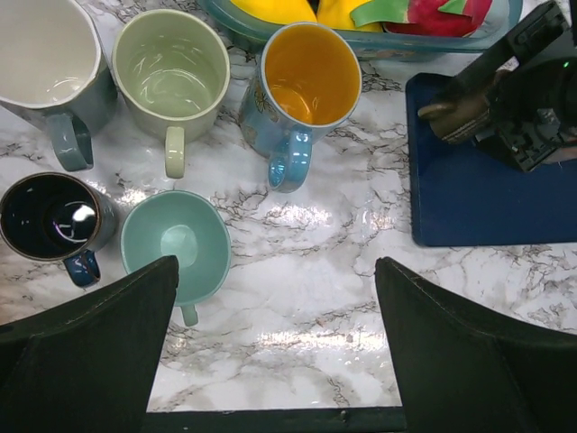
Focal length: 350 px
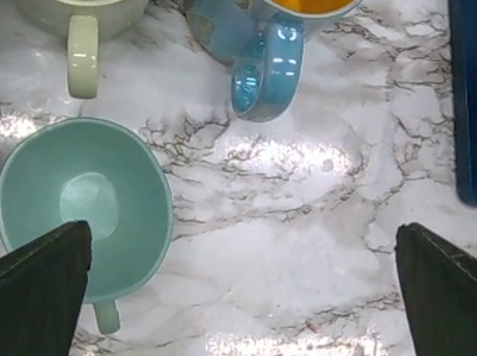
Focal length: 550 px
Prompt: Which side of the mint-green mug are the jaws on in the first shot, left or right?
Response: Right.

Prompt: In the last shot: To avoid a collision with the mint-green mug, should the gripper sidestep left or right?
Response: Right.

